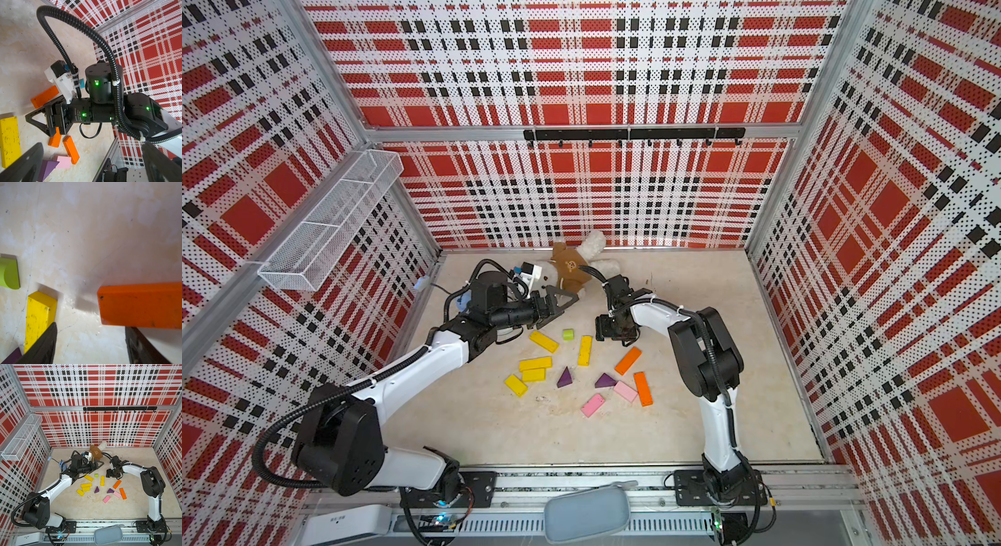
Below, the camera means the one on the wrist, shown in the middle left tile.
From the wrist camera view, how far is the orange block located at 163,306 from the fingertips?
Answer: 2.5 in
